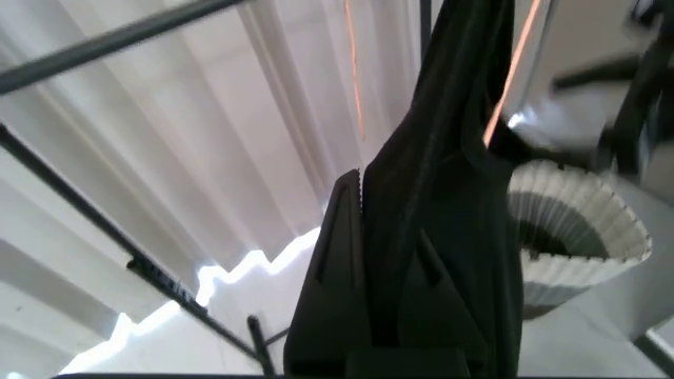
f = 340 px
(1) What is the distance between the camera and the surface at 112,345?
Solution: 1.29 m
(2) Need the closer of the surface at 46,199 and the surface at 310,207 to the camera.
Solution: the surface at 46,199
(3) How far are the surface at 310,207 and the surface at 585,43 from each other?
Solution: 1.22 m
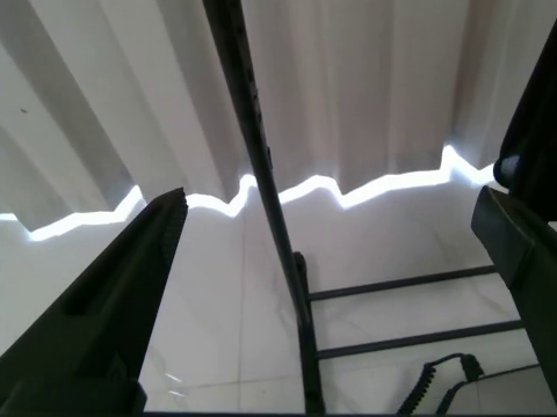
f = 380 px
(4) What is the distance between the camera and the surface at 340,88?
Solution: 0.84 m
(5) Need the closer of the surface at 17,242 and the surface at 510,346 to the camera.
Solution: the surface at 510,346
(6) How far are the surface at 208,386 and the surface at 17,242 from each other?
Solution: 0.72 m
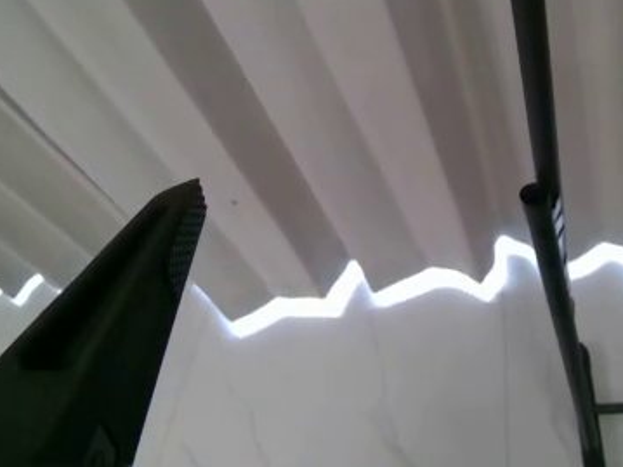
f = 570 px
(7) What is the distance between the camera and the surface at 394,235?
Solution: 1.17 m
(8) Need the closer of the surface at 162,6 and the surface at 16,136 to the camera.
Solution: the surface at 162,6
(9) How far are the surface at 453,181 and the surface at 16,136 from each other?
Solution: 0.96 m
